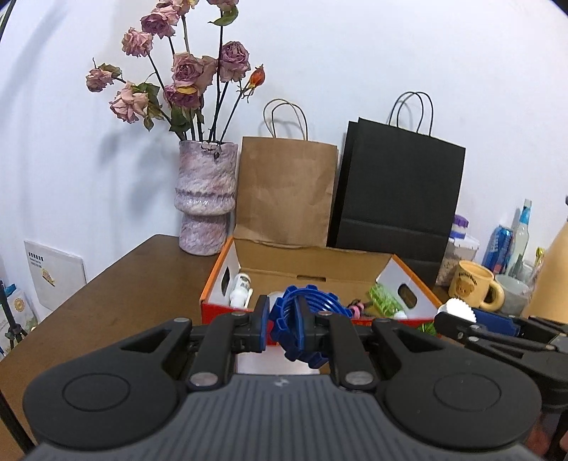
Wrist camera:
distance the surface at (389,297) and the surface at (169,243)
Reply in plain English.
Best guess: 495 mm.
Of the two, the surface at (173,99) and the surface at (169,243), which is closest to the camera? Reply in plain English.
Going with the surface at (173,99).
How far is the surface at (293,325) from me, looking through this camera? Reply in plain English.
Maybe 136 mm.
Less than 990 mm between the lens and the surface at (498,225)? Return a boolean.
true
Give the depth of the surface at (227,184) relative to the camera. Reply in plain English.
521 mm from the camera.
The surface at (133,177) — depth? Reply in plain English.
Approximately 624 mm.
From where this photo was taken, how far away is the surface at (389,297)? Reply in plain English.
425 mm.
